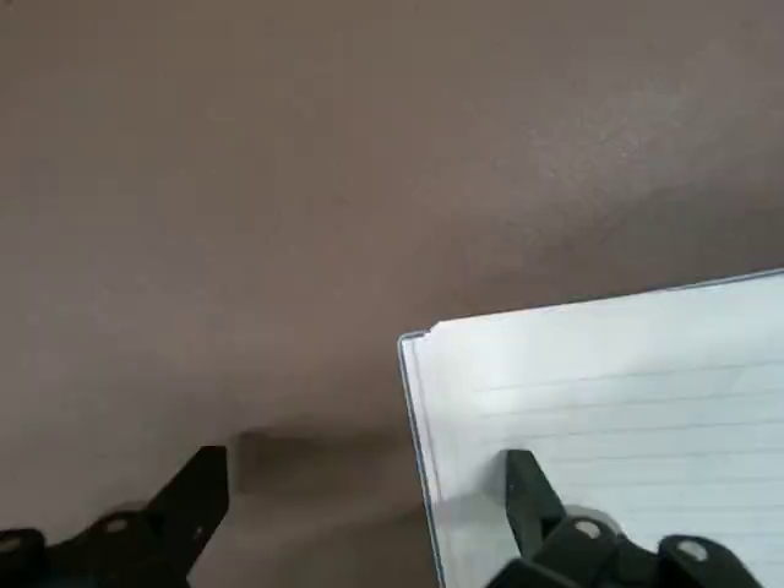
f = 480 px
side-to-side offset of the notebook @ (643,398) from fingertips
right: 8.2 centimetres

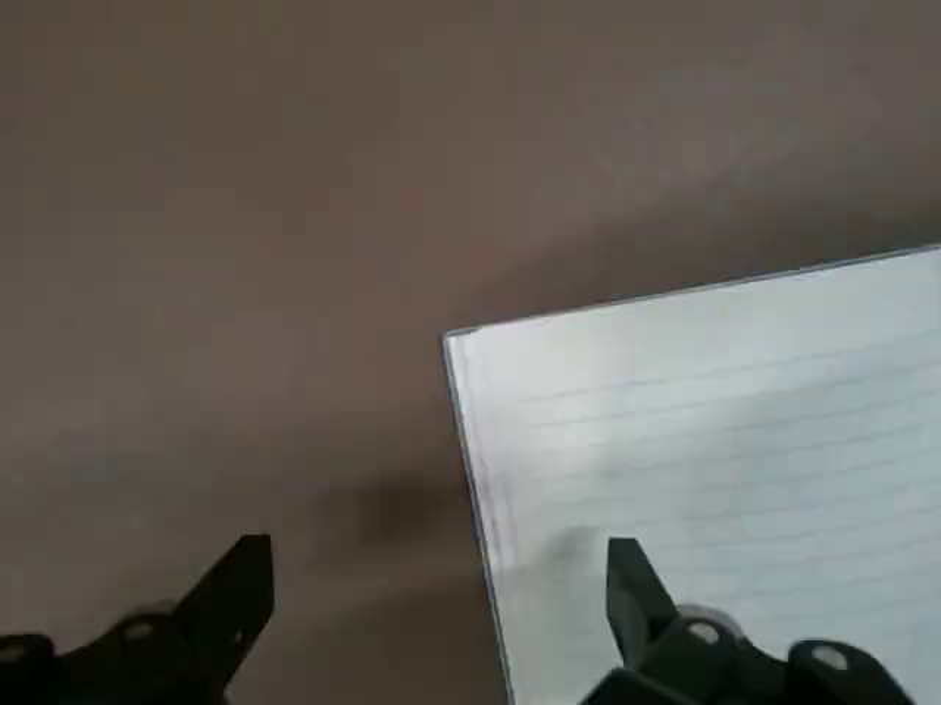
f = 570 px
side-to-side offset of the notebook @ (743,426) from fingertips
right: 8.7 centimetres

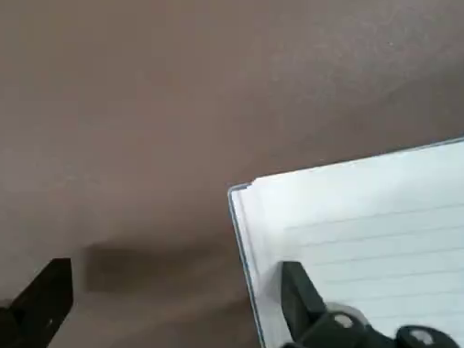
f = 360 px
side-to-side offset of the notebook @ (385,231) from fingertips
right: 8.3 centimetres

